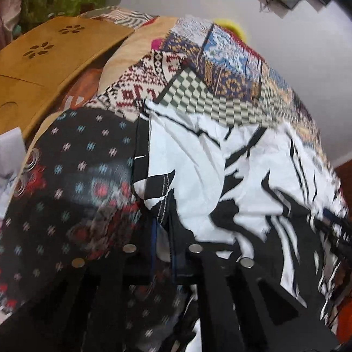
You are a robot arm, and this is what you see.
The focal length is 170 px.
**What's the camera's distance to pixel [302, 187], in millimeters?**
193 millimeters, roughly.

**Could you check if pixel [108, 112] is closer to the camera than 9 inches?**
Yes.

